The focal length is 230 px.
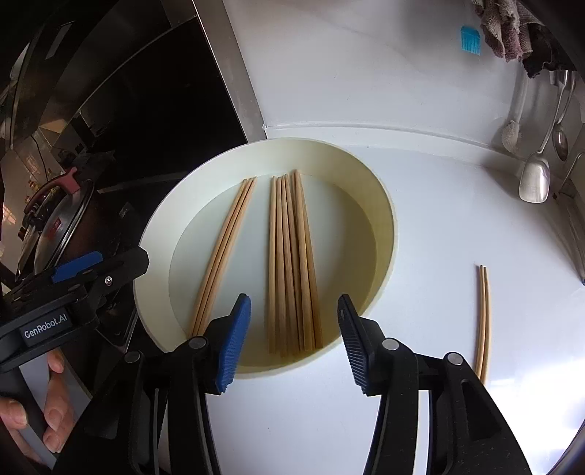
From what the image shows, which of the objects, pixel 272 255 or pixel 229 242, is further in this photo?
pixel 229 242

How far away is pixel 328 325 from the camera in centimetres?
20.0

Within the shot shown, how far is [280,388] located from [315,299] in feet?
0.33

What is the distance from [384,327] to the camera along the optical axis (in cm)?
21.0

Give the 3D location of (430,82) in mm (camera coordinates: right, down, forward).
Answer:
(215, -261, 229)

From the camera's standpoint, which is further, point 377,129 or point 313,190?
point 377,129

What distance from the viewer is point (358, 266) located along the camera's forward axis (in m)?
0.23

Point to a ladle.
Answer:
(535,174)

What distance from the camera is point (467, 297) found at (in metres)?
0.20

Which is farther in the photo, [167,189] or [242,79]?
[167,189]

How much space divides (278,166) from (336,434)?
34.2 centimetres

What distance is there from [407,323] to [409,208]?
161mm

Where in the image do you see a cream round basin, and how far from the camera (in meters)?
(387, 219), 0.197 meters

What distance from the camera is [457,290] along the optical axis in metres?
0.21

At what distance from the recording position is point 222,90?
0.26 m

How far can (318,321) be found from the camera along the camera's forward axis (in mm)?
201

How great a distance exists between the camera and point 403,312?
0.21 meters

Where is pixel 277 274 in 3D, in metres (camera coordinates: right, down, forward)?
(-0.017, 0.027, 0.235)

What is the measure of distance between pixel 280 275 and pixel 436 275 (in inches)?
7.16
